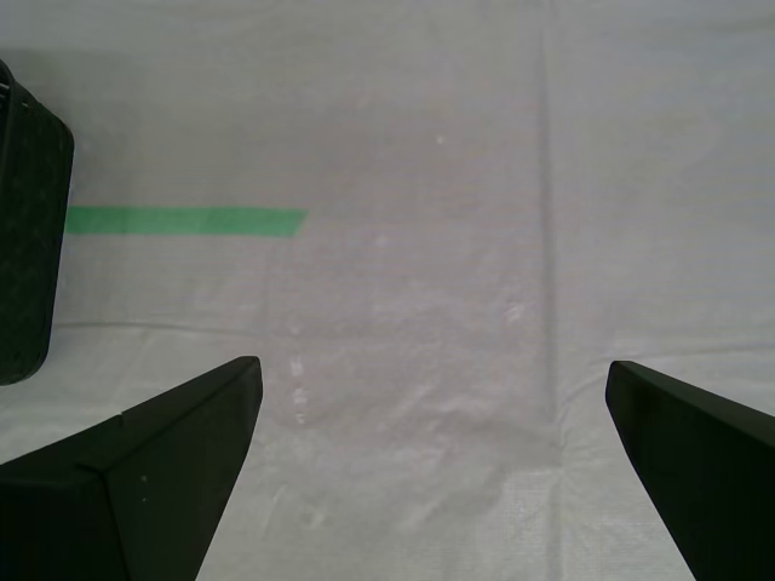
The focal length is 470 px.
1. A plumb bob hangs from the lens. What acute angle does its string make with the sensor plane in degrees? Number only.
82
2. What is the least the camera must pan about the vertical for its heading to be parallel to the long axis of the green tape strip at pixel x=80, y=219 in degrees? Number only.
88
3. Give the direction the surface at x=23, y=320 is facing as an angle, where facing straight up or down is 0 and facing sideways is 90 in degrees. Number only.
86
